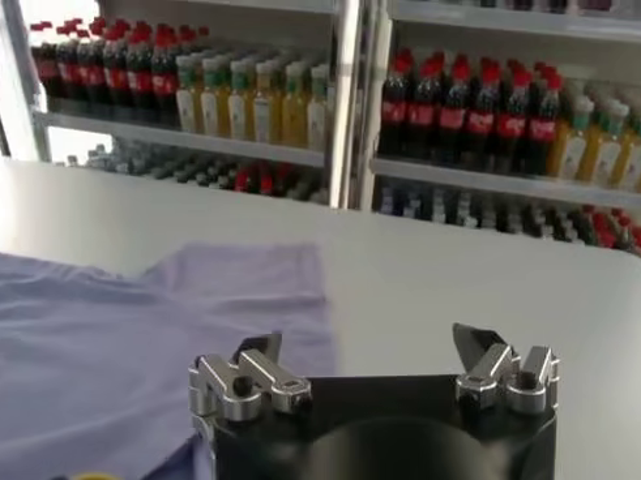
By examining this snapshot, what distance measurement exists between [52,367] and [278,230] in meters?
0.28

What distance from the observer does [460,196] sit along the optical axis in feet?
4.08

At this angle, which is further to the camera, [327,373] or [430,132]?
[430,132]

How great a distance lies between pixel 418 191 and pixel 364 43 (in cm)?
47.3

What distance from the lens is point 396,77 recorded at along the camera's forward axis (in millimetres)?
1018

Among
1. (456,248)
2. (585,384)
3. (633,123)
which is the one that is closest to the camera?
(585,384)

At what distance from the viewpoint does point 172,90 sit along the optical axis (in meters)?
1.20

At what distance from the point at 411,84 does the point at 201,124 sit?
575mm

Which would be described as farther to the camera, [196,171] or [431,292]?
[196,171]

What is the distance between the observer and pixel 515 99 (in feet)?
3.16

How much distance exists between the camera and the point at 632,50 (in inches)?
44.66

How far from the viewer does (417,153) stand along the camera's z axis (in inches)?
42.70

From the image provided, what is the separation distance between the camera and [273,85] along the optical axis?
1.14 meters

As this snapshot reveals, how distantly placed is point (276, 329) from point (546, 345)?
0.24m

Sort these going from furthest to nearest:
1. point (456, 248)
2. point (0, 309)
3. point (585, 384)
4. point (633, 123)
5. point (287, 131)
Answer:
point (287, 131) > point (633, 123) > point (456, 248) > point (0, 309) > point (585, 384)

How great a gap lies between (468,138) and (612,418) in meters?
0.83

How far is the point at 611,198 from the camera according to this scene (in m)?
0.96

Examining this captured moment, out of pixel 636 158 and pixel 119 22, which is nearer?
pixel 636 158

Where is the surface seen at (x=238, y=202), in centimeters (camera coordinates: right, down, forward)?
(-11.4, -5.2, 62.1)

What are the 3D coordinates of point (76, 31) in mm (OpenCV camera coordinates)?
(-685, -587, 1290)

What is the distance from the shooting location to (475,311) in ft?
1.36

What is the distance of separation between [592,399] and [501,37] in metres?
1.17

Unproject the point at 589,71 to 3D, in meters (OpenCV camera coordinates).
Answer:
(0.779, -0.490, 1.186)
